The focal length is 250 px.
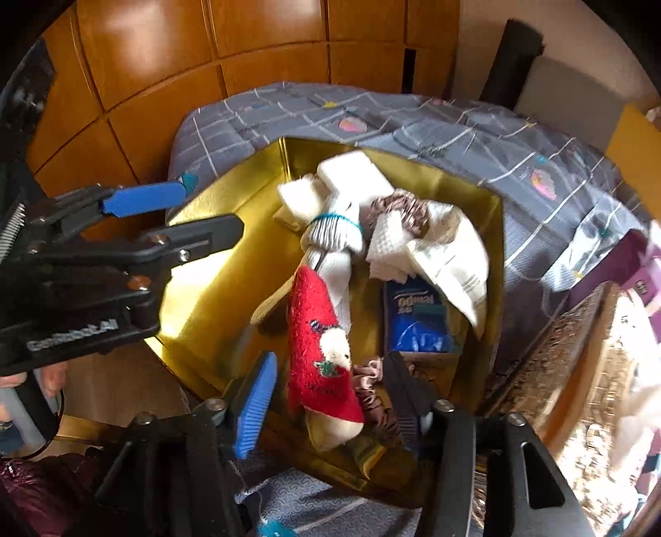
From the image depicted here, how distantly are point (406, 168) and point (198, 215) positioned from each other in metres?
0.228

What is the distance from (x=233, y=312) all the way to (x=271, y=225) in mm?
107

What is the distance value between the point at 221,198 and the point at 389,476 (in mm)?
303

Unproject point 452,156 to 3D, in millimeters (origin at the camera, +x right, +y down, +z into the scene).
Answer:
(199, -213, 335)

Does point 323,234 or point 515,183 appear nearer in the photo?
point 323,234

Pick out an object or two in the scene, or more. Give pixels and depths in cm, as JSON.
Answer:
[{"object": "blue tissue pack", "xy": [417, 318], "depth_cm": 16.5}, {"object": "red sock", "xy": [320, 351], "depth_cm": 13.8}, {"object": "gold tin", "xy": [215, 285], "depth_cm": 22.8}, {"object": "brown scrunchie", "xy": [372, 393], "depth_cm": 14.4}, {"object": "white rolled socks", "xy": [335, 236], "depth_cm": 18.3}]

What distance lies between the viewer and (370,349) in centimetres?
18.6

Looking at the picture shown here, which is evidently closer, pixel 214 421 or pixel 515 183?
pixel 214 421

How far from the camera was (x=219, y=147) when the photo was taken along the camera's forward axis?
0.387 meters

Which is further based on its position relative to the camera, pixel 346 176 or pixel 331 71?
pixel 331 71

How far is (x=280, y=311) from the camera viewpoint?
0.207 meters

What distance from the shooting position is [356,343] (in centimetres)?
18.9

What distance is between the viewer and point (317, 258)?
19.0cm

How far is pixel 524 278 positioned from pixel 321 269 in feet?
0.689

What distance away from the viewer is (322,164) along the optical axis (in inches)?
9.73

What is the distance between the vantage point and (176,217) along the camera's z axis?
0.681 ft

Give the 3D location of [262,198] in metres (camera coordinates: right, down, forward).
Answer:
(-0.082, -0.111, 0.292)

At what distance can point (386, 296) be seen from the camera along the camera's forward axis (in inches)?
7.26
